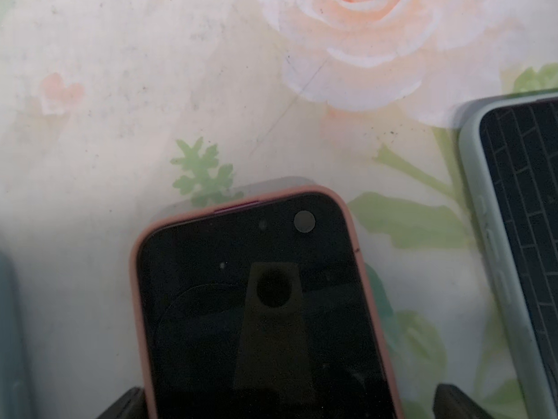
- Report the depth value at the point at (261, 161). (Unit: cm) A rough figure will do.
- 11 cm.
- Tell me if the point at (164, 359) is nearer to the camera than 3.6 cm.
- Nope.
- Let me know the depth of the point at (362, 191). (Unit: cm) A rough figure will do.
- 11 cm.
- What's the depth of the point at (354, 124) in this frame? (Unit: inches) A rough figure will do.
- 5 in.
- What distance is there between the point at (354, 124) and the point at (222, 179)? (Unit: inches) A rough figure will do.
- 2 in.
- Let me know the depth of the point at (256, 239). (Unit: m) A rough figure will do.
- 0.10 m.
